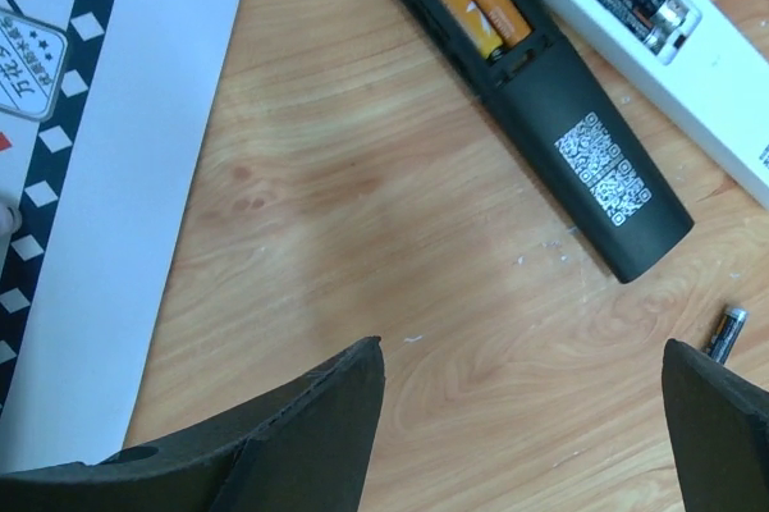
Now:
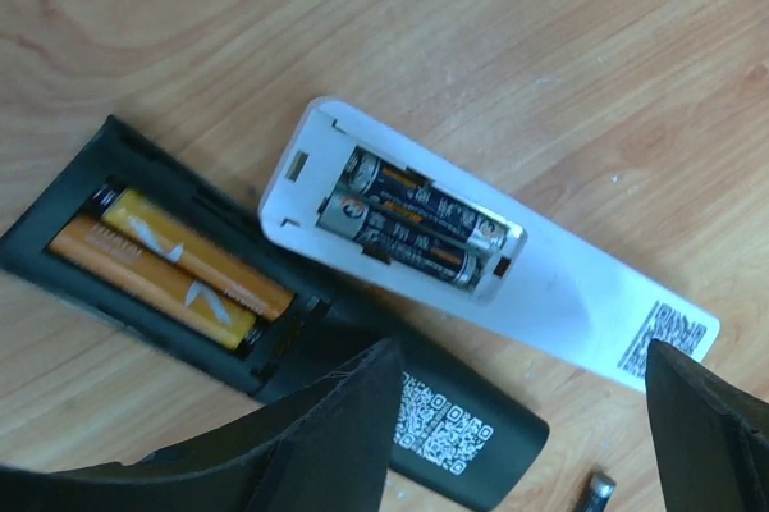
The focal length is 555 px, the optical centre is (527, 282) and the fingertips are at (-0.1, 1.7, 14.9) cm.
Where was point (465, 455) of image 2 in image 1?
[626, 209]
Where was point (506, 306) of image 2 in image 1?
[680, 72]
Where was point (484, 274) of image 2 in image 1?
[666, 43]
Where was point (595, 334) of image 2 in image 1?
[744, 120]
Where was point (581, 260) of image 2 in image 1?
[739, 50]
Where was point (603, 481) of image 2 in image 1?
[739, 308]
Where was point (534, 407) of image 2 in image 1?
[683, 203]
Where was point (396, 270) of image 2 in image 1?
[609, 18]
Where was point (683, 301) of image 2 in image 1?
out of view
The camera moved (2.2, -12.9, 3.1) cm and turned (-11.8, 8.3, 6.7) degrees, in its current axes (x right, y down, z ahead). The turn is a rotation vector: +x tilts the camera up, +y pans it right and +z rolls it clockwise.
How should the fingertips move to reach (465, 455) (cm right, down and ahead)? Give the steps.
In image 1: (626, 209)
Lens distortion: small
Corrected for the turn = (626, 209) rotated by (11.8, -8.3, -6.7) degrees = (531, 83)
Shift in y = 83 − 455 = -372 px
Pixels from centre = 83 − 282 = -199 px
Depth = (focal length × move down − pixels from centre × move ahead) ÷ shift = (555 × (-12.9) − (-199) × 3.1) ÷ (-372) = (-7159.5 − (-616.9)) ÷ (-372) = -6542.6 ÷ (-372) = 17.6 cm
Right of the camera = (x − centre x) × depth ÷ focal length = (465 − 527) × 17.6 ÷ 555 = -2.0 cm
Down from the camera = (y − centre y) × depth ÷ focal length = (455 − 282) × 17.6 ÷ 555 = 5.5 cm
From the fingertips = (right, down, depth) − fingertips = (-2.0, 5.5, 17.6) − (-0.1, 1.7, 14.9) = (-1.9, 3.8, 2.7) cm
If I closed now, would that point be between the fingertips? no
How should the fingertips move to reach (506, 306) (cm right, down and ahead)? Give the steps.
In image 1: (680, 72)
Lens distortion: small
Corrected for the turn = (680, 72) rotated by (11.8, -8.3, -6.7) degrees = (574, -77)
Shift in y = -77 − 306 = -383 px
Pixels from centre = -77 − 282 = -359 px
Depth = (focal length × move down − pixels from centre × move ahead) ÷ shift = (555 × (-12.9) − (-359) × 3.1) ÷ (-383) = (-7159.5 − (-1112.9)) ÷ (-383) = -6046.6 ÷ (-383) = 15.8 cm
Right of the camera = (x − centre x) × depth ÷ focal length = (506 − 527) × 15.8 ÷ 555 = -0.6 cm
Down from the camera = (y − centre y) × depth ÷ focal length = (306 − 282) × 15.8 ÷ 555 = 0.7 cm
From the fingertips = (right, down, depth) − fingertips = (-0.6, 0.7, 15.8) − (-0.1, 1.7, 14.9) = (-0.5, -1.0, 0.9) cm
If I closed now, would that point be between the fingertips? maybe
